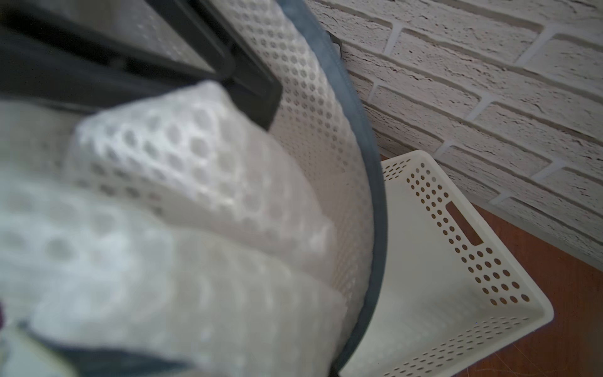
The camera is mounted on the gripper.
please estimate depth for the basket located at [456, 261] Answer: 13.8 in
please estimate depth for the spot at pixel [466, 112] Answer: 14.3 in
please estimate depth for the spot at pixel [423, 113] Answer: 16.1 in
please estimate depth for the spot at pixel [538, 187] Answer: 14.5 in
